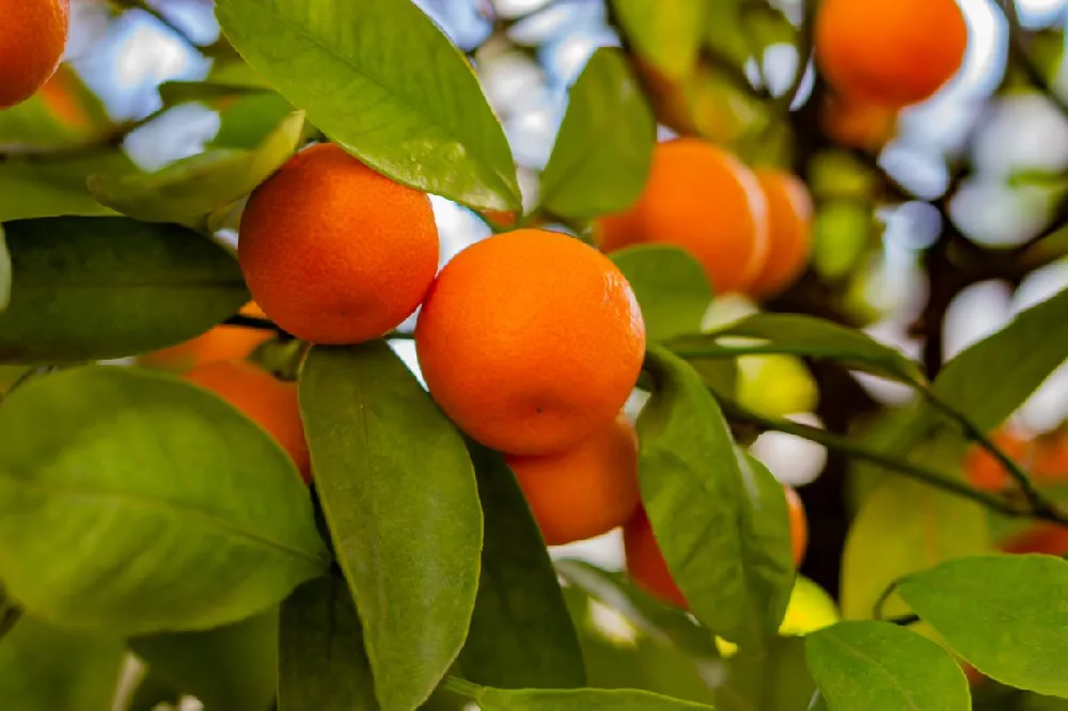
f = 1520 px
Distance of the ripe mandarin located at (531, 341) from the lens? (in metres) 0.318
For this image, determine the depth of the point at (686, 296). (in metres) 0.431
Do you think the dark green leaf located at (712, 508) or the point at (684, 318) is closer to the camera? dark green leaf located at (712, 508)
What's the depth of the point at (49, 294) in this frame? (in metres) 0.305
